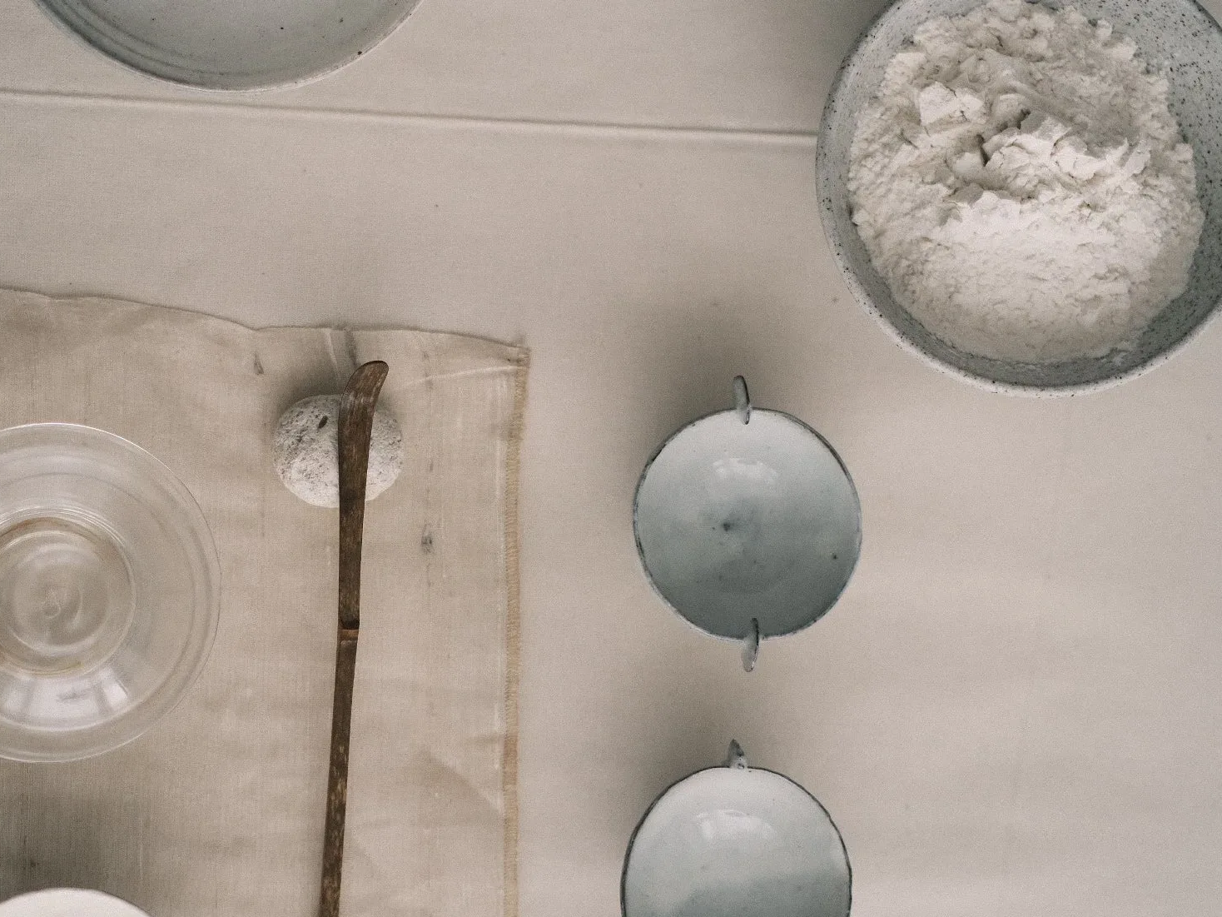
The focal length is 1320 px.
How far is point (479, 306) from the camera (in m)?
0.456
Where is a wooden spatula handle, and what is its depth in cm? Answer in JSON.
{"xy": [345, 636], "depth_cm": 43.3}
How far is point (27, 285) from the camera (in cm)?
44.8
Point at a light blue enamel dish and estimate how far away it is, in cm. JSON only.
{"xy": [747, 525], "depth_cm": 44.4}
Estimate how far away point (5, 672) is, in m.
0.417
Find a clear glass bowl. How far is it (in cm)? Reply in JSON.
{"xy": [48, 593], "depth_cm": 42.5}
